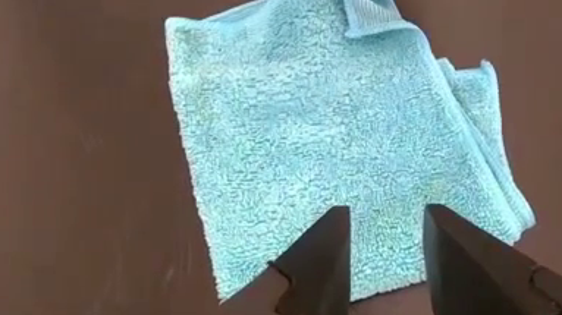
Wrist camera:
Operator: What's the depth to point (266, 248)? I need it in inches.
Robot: 9.3 inches
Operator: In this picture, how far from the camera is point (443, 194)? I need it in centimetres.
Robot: 23.7 centimetres
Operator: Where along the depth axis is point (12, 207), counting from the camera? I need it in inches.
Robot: 10.2 inches
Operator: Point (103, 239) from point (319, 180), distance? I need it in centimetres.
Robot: 11.1 centimetres
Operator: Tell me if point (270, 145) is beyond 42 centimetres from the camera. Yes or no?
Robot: No
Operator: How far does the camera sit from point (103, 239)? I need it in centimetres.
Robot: 24.9 centimetres
